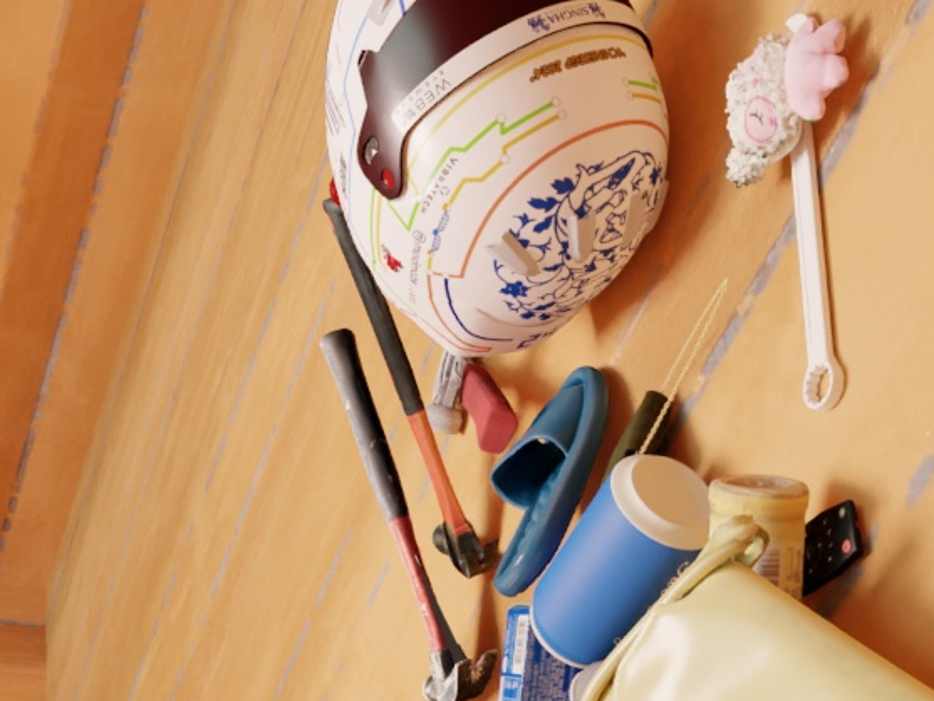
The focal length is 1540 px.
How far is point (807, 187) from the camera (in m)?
0.940
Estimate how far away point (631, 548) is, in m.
0.978
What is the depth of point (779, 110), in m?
0.924
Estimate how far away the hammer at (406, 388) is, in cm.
124.1
